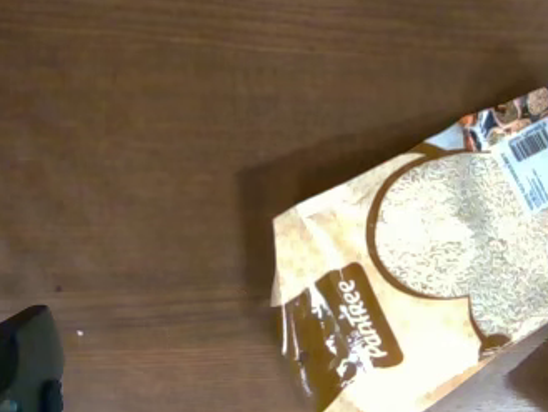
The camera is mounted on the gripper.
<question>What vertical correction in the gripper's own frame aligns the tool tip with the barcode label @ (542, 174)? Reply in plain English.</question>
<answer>The up/down offset of the barcode label @ (542, 174) from the tool axis, in the tool frame, is 9.2 centimeters down.</answer>
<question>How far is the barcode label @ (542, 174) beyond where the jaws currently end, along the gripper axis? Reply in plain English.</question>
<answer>Only counting the approach direction, the barcode label @ (542, 174) is forward of the fingertip plane by 21.9 centimeters.</answer>
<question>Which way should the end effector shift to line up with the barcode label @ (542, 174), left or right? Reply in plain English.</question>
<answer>In the photo, the barcode label @ (542, 174) is found to the right of the gripper.</answer>
